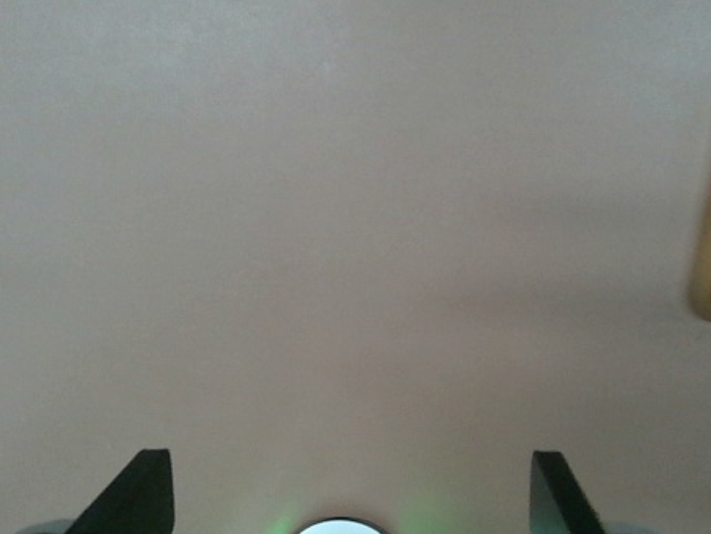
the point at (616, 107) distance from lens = 0.58m
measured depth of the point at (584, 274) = 0.63m
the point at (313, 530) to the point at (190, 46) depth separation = 0.12m
